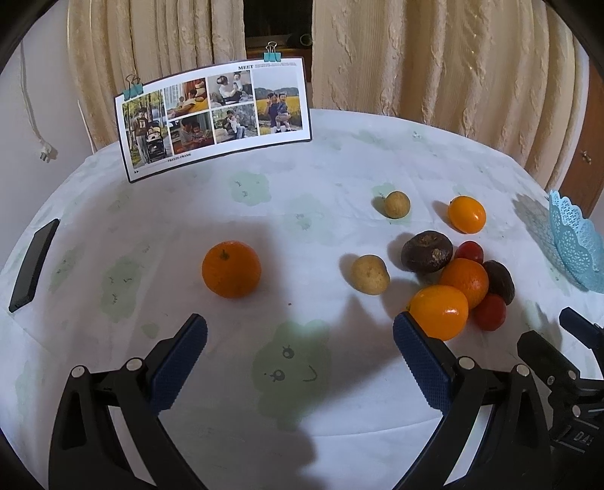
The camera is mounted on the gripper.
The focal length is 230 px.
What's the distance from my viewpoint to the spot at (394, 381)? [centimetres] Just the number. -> 11.2
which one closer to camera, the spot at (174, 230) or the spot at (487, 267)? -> spot at (487, 267)
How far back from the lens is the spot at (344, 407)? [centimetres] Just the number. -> 10.3
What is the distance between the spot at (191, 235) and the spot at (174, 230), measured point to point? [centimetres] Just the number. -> 2.3
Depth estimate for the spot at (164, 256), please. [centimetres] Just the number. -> 17.5
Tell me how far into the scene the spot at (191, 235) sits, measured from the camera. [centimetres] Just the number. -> 19.3
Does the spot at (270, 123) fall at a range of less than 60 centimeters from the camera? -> Yes
